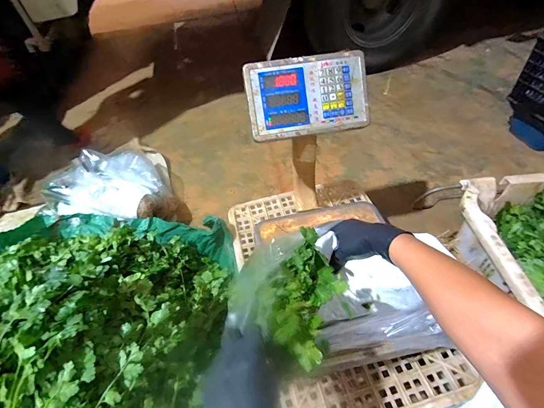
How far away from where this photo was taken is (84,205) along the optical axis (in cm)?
93.9

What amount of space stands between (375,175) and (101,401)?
3.548ft

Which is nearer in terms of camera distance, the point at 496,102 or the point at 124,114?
the point at 496,102

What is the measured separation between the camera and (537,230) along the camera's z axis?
59.0 centimetres

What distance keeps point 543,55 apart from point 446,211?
2.066 feet

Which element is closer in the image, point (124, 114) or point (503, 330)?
point (503, 330)

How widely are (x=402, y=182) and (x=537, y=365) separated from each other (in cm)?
95.7

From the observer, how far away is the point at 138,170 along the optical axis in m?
1.091

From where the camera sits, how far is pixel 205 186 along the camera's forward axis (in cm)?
123.6

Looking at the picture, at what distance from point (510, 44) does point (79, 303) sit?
2359 millimetres

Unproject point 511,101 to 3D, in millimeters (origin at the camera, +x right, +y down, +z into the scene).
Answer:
(941, -403, 1145)

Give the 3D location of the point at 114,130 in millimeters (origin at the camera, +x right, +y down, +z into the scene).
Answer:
(-841, -393, 1560)

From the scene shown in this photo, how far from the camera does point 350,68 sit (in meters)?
0.572

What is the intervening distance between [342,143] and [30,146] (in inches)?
56.88

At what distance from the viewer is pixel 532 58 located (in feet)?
3.276

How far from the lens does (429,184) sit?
3.576ft

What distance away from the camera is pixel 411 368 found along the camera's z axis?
1.778ft

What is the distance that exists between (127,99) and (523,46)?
227.2cm

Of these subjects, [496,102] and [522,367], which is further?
[496,102]

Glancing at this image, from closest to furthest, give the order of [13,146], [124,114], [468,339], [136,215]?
[468,339] → [136,215] → [13,146] → [124,114]

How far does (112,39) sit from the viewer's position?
2.086 meters

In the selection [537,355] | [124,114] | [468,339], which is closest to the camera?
[537,355]

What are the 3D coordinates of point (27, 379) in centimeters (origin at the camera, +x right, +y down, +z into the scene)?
(-31.4, 22.5, 37.3)
